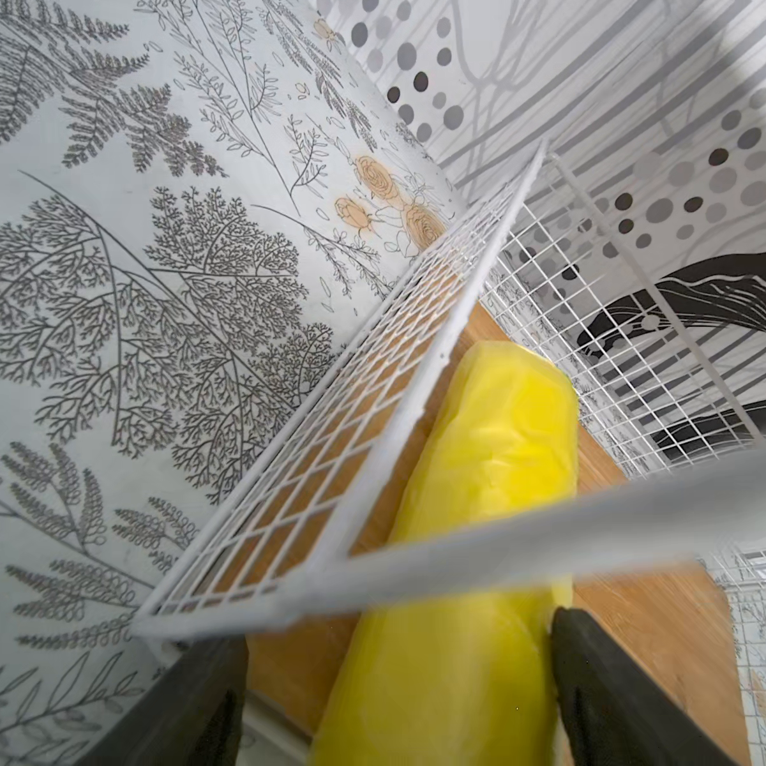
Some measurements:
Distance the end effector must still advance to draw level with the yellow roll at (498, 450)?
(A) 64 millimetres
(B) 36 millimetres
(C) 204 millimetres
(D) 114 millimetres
(B)
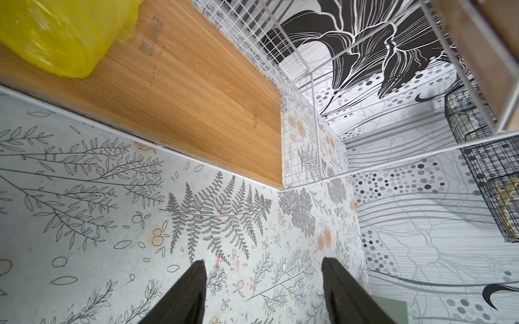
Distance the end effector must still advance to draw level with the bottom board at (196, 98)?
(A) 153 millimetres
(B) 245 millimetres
(A)
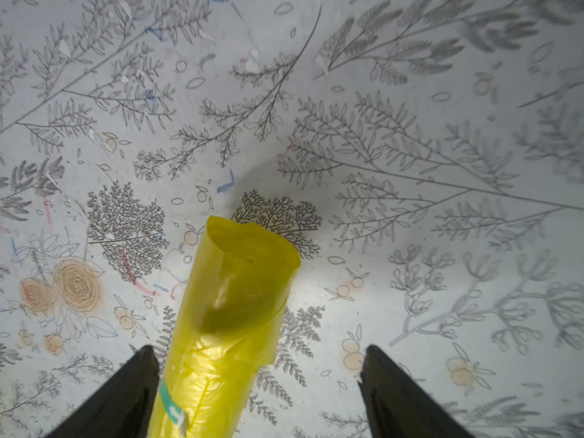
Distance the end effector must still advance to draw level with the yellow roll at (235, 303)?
14 millimetres.
